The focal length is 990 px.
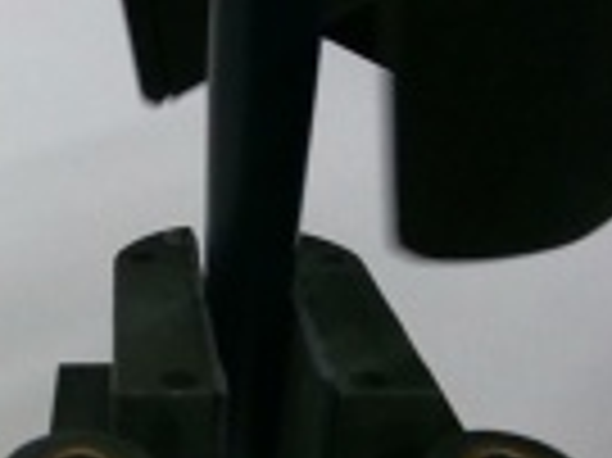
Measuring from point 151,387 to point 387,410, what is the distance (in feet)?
0.061

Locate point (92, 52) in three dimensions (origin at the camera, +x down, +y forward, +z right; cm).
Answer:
(-8.8, 48.4, -10.7)

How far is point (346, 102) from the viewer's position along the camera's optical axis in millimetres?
517

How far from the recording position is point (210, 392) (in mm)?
77

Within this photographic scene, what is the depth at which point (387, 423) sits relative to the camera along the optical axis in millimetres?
79

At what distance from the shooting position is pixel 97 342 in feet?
0.987

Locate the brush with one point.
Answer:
(256,133)

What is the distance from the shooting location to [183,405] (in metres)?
0.077

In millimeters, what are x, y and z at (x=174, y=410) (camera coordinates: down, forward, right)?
(14, 77, -10)

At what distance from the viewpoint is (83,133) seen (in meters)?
0.411

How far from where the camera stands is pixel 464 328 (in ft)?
1.236

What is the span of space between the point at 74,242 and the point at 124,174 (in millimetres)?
58

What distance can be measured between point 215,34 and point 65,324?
0.774 ft

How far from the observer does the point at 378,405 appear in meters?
0.079
